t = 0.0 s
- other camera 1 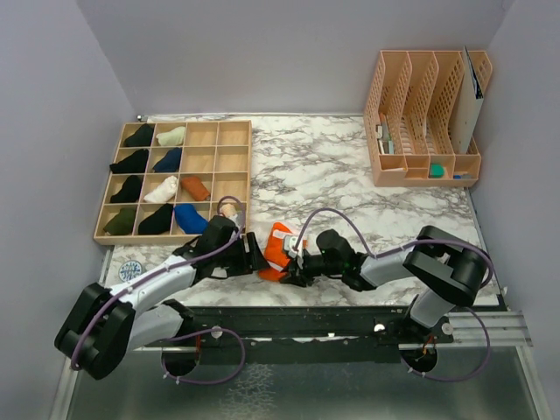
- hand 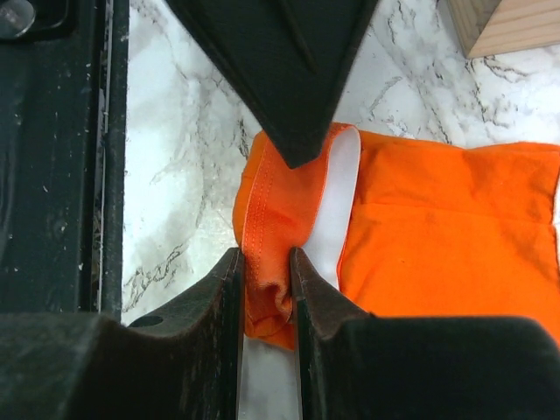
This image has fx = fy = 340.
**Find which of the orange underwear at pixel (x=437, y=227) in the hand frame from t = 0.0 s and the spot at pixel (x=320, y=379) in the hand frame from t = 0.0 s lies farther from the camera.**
The orange underwear at pixel (x=437, y=227) in the hand frame from t = 0.0 s.

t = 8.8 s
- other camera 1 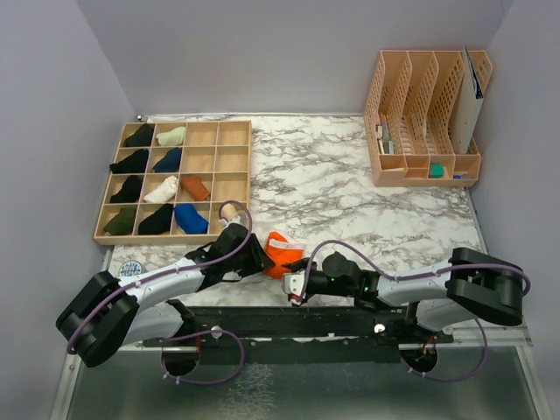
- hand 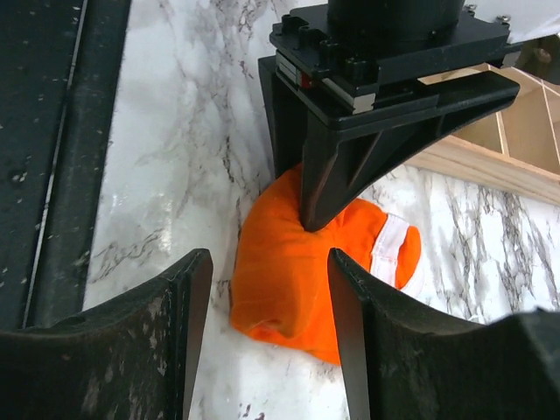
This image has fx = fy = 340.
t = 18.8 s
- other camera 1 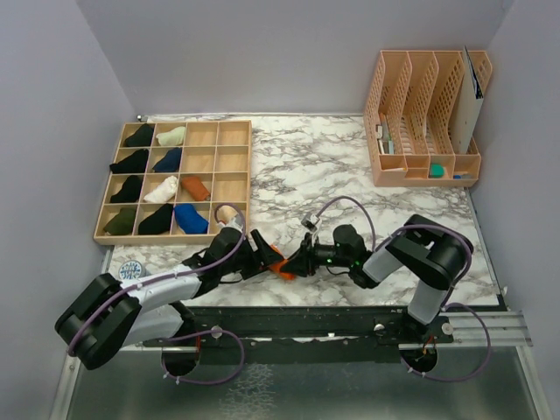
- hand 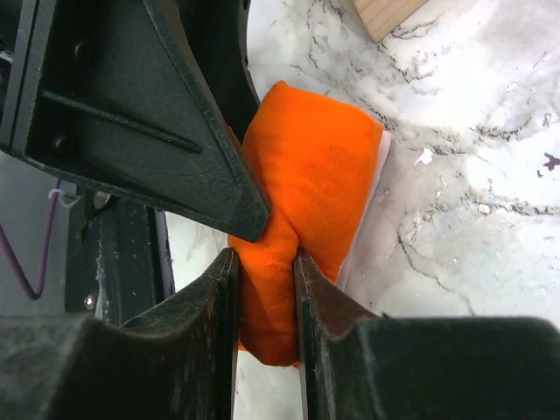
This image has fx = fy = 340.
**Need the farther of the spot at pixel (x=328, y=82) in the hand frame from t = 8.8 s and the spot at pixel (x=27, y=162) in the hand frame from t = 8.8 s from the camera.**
The spot at pixel (x=27, y=162) in the hand frame from t = 8.8 s.

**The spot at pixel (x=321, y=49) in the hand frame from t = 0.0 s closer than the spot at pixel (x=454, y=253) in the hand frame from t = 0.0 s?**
Yes.

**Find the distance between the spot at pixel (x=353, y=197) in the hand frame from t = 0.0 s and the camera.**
~6.1 inches.

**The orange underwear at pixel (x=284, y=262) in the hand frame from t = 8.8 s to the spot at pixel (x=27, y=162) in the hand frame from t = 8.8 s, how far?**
~5.3 inches.

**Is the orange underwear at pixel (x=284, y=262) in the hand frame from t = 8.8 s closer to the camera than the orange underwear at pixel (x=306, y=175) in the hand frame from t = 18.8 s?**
No.

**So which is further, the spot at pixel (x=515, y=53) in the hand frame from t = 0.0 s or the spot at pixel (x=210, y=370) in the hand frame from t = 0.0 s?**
The spot at pixel (x=515, y=53) in the hand frame from t = 0.0 s.

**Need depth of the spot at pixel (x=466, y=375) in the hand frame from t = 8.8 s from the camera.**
~1.7 inches.

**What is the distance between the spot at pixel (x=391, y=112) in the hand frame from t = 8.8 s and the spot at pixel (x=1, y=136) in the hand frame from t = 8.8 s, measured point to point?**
~7.0 inches.

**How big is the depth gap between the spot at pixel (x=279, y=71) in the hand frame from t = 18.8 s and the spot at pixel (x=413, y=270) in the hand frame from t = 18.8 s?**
~3.8 inches.

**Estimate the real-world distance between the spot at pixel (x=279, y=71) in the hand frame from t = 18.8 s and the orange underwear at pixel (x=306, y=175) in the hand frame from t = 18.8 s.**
~5.5 inches.

